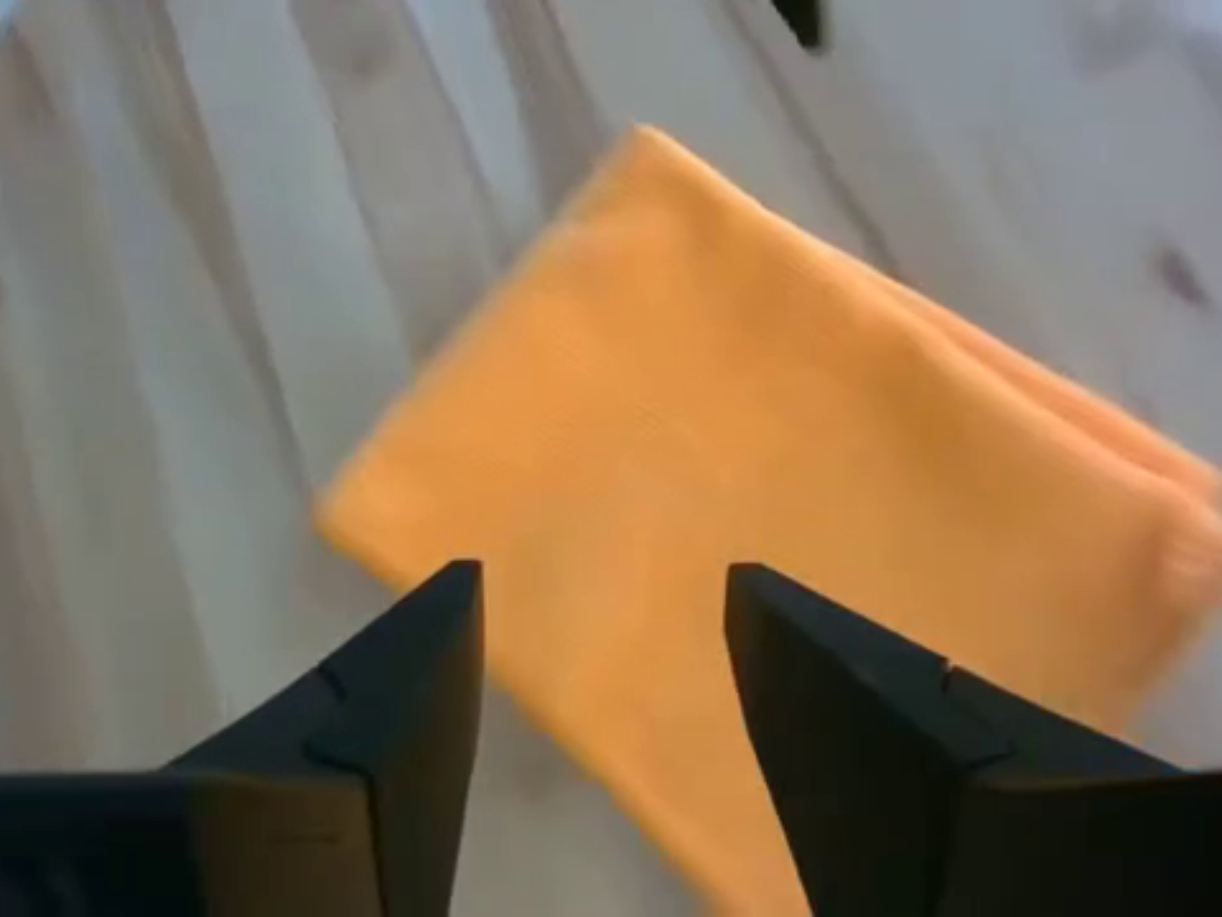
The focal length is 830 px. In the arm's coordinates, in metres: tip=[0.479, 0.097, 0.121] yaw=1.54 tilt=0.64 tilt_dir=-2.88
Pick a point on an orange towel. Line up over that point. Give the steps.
Orange towel: at (693, 459)
Where the gripper would land: (680, 634)
Error right in the picture ≈ 0.006 m
Error up in the picture ≈ 0.047 m
Picture right, in the arm's axes = (cos(yaw), sin(yaw)) = (cos(1.54), sin(1.54)) = (0.031, 1.000)
Picture up, in the arm's axes = (-sin(yaw), cos(yaw)) = (-1.000, 0.031)
Move = error right · picture right + error up · picture up = 0.006 · (0.031, 1.000) + 0.047 · (-1.000, 0.031) = (-0.047, 0.007) m
Target = tip + move = (0.479, 0.097) + (-0.047, 0.007) = (0.432, 0.104) m
Distance to move = √((-0.047)² + 0.007²) = 0.048 m
Lined up before moving (within 0.02 m)? 0.048 ≥ 0.02, so no
